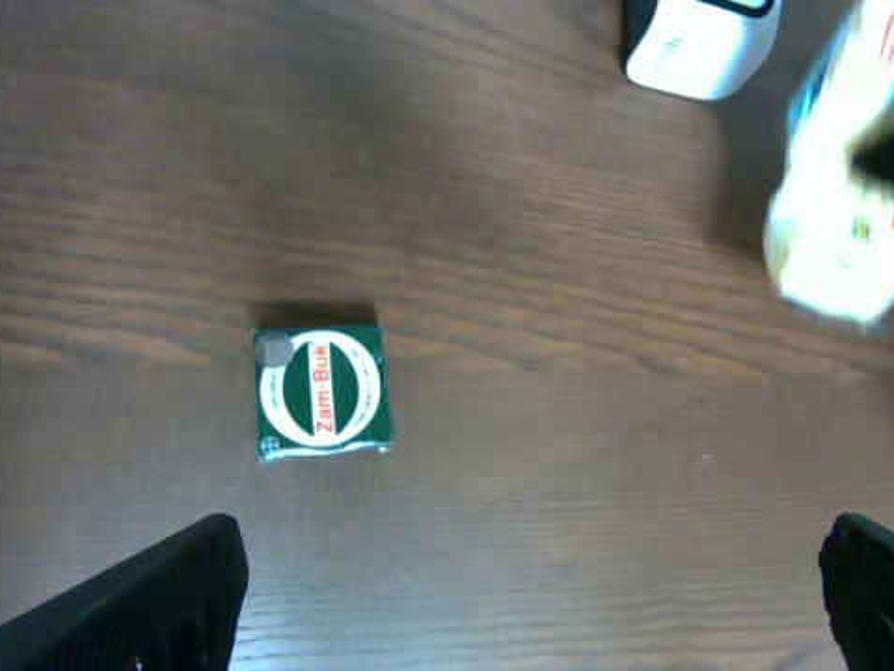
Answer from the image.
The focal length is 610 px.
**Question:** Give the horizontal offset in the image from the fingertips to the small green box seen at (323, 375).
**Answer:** 3.9 inches to the left

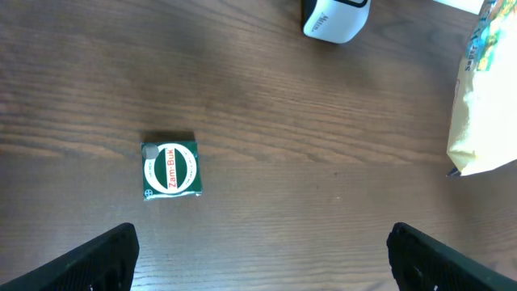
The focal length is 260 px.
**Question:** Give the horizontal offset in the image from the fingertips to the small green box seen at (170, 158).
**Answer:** 4.0 inches to the left

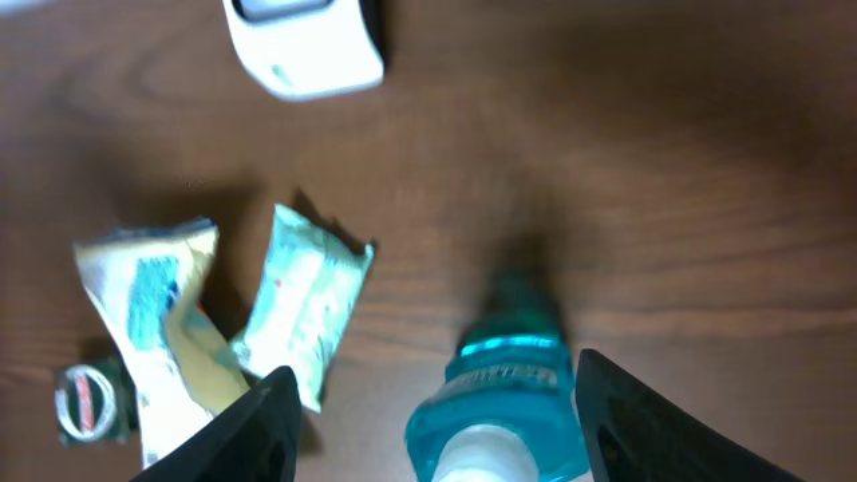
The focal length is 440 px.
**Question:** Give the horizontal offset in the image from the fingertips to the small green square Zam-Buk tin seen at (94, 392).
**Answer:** 10.2 inches to the left

